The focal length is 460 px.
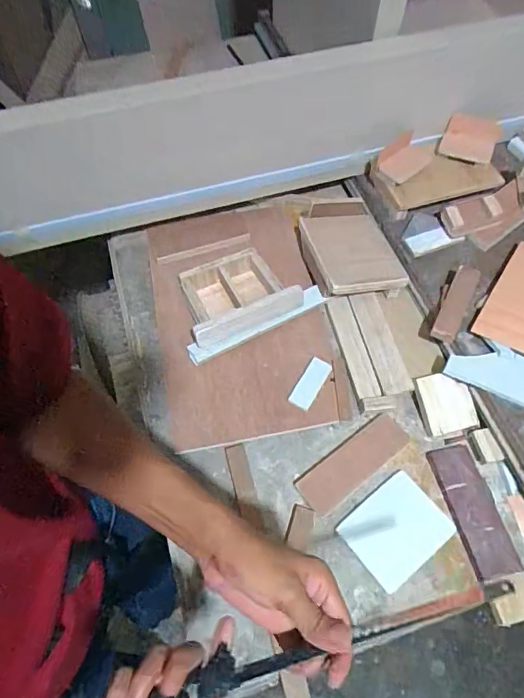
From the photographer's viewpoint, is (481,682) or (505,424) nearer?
(505,424)

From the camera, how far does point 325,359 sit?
0.664 m

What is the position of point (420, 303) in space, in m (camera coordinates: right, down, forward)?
(0.235, -0.068, 0.675)

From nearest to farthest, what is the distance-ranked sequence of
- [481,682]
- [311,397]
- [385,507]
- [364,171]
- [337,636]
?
[337,636]
[385,507]
[311,397]
[364,171]
[481,682]

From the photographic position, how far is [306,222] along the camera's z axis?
2.494ft

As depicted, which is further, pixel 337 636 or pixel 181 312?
pixel 181 312

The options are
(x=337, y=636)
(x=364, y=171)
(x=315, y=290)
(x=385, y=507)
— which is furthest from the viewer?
(x=364, y=171)

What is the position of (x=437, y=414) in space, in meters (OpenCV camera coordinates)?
(0.239, 0.089, 0.620)

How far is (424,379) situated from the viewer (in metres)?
0.626

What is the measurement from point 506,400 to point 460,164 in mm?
392

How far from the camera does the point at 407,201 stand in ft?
2.373

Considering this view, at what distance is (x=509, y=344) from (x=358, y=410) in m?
0.219

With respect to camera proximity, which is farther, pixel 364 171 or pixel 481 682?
pixel 481 682

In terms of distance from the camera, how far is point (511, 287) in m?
0.651

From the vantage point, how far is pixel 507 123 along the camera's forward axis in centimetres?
78.8

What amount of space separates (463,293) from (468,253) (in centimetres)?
7.0

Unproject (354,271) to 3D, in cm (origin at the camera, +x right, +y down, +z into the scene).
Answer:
(13.5, -11.2, 66.3)

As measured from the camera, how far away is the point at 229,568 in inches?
13.15

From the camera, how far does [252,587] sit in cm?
32.6

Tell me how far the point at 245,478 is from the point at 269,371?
155mm

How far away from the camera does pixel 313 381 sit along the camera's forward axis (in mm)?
636

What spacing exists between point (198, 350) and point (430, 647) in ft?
3.485

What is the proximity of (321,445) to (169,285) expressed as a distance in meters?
0.349
